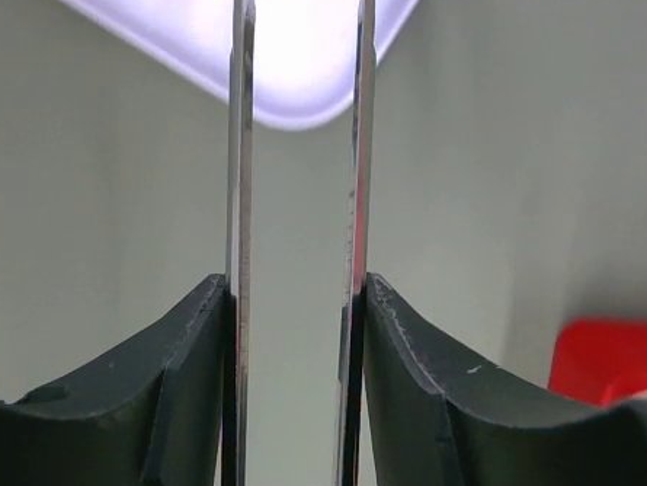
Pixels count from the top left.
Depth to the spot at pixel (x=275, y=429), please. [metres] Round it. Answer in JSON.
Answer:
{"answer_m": 0.31}
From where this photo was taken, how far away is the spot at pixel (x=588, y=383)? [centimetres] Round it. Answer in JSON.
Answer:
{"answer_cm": 26}
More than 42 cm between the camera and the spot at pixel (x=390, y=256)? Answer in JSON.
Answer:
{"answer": false}
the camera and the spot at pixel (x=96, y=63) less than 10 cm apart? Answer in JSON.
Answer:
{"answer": false}
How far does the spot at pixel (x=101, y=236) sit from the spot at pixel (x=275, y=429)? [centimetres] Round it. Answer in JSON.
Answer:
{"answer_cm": 14}
